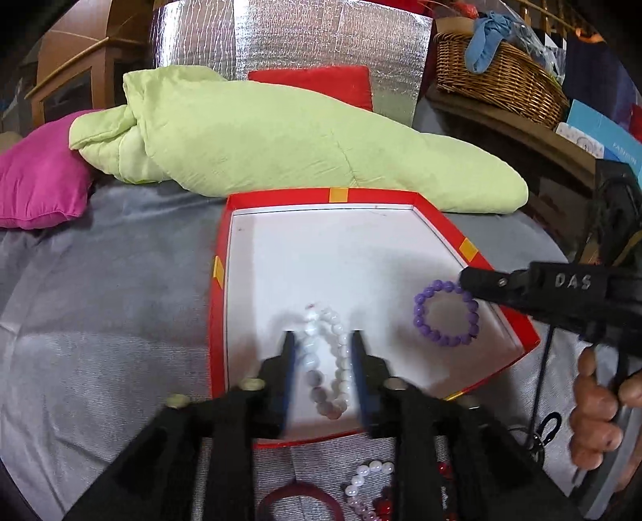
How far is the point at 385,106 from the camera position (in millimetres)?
740

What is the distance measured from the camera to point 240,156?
0.887 ft

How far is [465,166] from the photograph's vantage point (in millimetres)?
336

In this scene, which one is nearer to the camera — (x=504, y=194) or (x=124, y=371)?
(x=124, y=371)

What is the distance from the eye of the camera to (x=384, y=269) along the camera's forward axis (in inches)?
9.42

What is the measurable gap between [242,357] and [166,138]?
0.900 ft

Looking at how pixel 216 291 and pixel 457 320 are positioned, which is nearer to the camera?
pixel 216 291

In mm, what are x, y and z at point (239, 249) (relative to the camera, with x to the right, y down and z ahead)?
(-85, -27, 245)

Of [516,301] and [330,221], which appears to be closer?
[516,301]

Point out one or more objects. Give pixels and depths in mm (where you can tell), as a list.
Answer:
- purple bead bracelet [445,341]
- red box [361,195]: 316 mm
- green quilt [281,136]: 270 mm
- wicker basket [498,80]
- dark red bangle [301,493]
- pink pillow [40,180]

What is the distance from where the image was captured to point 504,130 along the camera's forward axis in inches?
18.04

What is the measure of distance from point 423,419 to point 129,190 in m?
0.45

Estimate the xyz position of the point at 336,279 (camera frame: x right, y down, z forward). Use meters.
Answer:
(0.014, 0.004, 0.224)

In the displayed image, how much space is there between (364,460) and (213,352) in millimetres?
119

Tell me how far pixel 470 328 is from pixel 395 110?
2.912ft

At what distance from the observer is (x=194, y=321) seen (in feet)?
0.61

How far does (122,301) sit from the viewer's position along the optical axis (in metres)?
0.18

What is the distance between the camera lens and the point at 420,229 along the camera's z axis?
305 mm
